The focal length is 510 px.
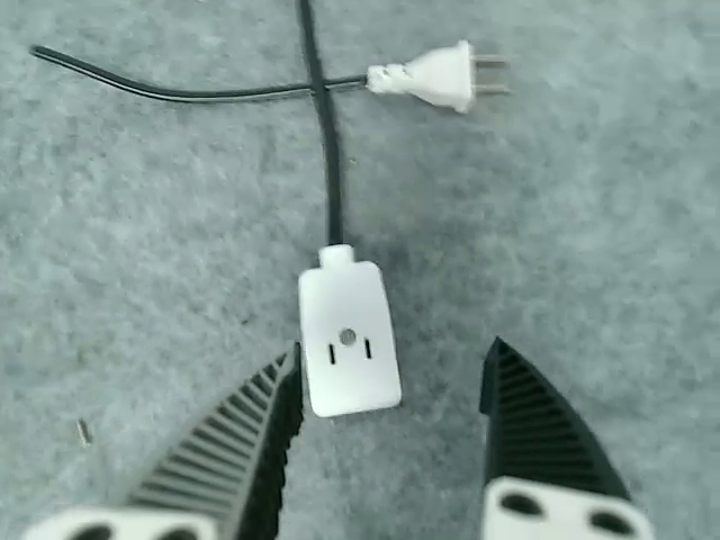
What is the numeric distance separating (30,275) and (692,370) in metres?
0.250

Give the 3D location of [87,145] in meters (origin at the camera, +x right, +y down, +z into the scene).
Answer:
(-0.106, -0.049, 0.201)

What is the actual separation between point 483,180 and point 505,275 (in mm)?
38

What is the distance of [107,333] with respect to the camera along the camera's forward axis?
19.1cm

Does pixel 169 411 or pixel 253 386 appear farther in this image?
pixel 169 411

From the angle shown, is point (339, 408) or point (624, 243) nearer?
point (339, 408)

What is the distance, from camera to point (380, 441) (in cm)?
18.5

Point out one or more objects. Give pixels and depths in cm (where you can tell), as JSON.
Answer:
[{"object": "white outlet socket", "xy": [348, 354], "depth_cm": 16.8}, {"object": "thin black cord", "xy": [170, 95]}, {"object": "loose white two-prong plug", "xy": [443, 78], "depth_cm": 19.1}]

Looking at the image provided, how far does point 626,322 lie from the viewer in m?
0.191

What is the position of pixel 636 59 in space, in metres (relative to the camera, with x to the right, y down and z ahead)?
(0.112, -0.085, 0.205)

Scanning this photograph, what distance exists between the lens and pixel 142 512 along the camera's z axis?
7.5cm

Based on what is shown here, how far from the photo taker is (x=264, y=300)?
192 millimetres

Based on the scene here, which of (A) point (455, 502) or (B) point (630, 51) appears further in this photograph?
(B) point (630, 51)

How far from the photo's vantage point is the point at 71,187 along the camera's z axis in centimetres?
19.8

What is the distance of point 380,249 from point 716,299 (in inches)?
5.02

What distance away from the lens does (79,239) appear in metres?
0.196

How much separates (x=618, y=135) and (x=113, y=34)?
0.206 m

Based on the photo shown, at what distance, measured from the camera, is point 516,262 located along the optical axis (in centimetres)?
19.4
